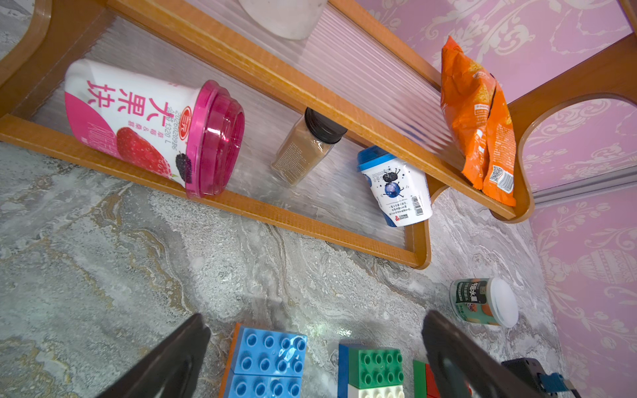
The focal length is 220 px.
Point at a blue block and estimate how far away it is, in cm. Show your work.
Position in the image: (268, 353)
Edges: (235, 349), (304, 359)
Apparent span = sqrt((304 - 235)^2 + (359 - 349)^2) = 70 px
True span ≈ 6.4 cm
Distance from the camera = focal length * true span / apparent span = 220 * 6.4 / 70 = 20.1 cm
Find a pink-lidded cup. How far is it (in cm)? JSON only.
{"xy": [171, 127], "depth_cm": 16.8}
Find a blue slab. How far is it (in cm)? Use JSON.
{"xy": [343, 347], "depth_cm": 26.5}
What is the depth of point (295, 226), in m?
0.265
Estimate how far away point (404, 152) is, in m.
0.187
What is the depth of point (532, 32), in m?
0.368
